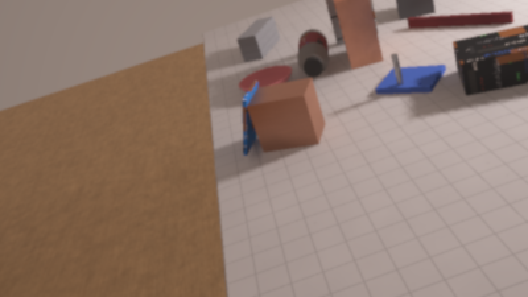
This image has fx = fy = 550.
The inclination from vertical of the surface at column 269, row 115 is 0°.
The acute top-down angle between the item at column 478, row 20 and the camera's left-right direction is 41°.
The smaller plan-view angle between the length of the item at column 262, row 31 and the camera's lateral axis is 70°.
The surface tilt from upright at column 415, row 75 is 90°.
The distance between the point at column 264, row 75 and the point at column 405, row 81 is 27.6 centimetres.
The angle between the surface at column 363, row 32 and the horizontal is 90°.
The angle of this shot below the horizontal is 26°.
